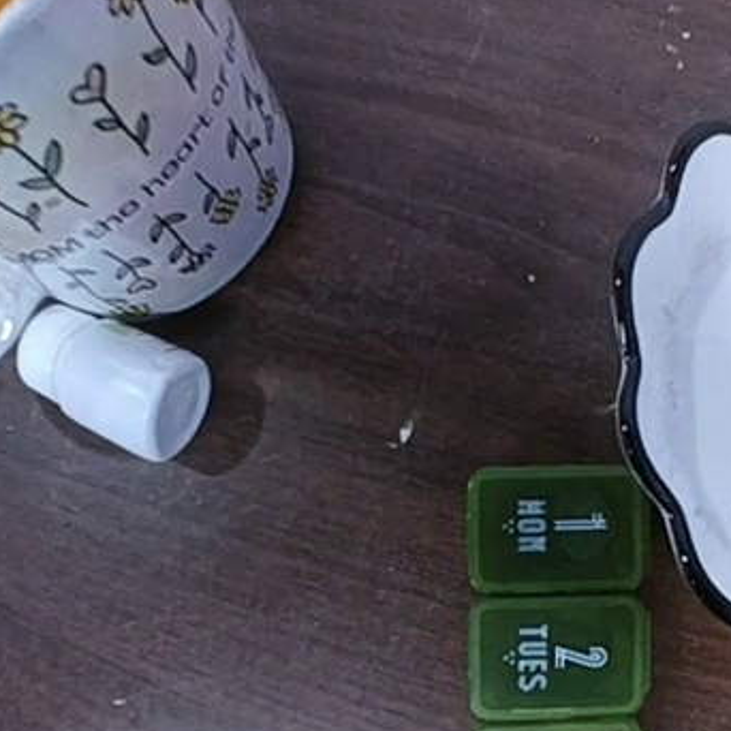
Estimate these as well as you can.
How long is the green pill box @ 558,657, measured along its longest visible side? approx. 4 cm
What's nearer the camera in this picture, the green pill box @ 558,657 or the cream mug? the cream mug
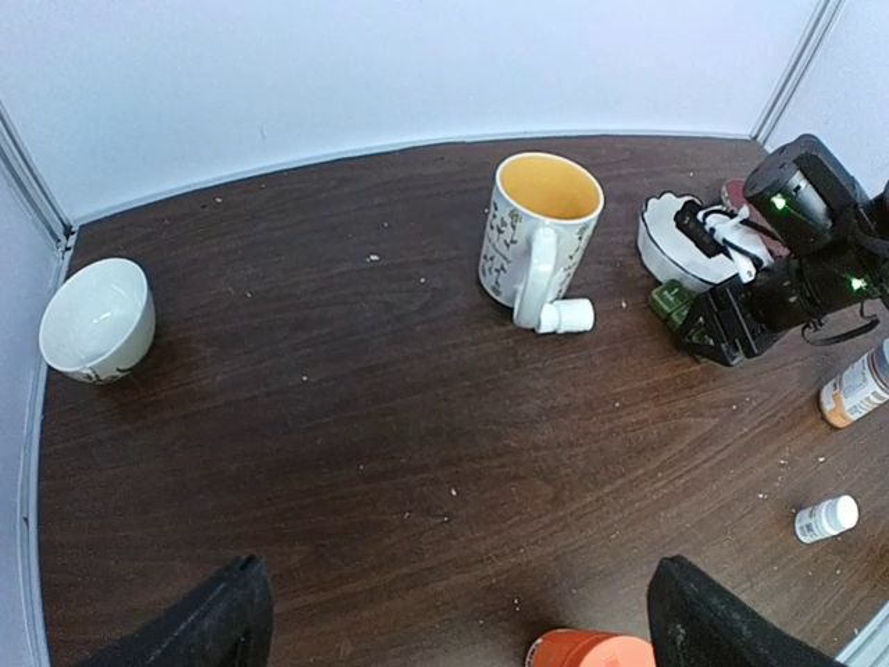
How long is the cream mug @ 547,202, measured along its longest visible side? approx. 14 cm
